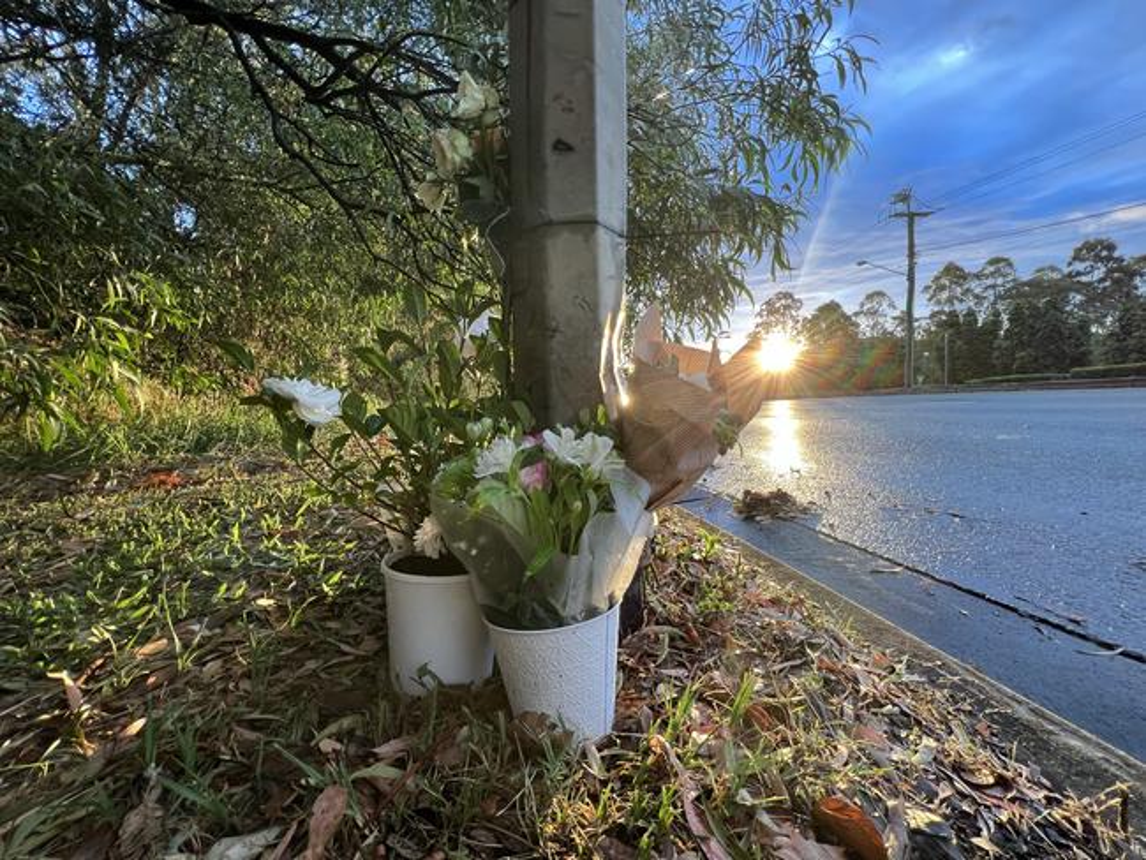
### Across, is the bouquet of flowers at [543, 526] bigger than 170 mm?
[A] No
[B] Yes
[B]

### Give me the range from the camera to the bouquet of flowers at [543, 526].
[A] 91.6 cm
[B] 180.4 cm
[A]

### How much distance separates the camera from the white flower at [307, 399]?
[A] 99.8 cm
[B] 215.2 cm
[A]

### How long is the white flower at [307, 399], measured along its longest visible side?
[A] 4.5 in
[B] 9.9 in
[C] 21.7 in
[A]

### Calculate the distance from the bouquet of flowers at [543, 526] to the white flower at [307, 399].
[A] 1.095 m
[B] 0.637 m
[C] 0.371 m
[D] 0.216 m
[C]

